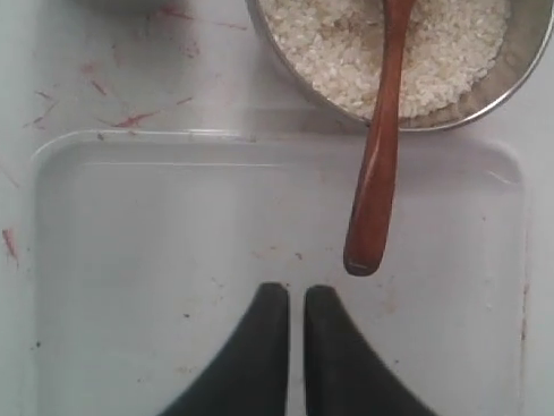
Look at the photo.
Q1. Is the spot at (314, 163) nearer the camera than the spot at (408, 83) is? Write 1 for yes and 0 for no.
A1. 0

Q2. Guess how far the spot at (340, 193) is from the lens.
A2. 0.29 metres

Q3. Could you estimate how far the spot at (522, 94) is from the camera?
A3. 0.31 metres

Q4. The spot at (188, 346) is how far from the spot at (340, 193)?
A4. 0.11 metres

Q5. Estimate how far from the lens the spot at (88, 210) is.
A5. 0.27 metres

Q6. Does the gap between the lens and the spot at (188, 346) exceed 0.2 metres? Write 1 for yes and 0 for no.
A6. 1

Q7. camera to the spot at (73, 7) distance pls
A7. 0.26 metres

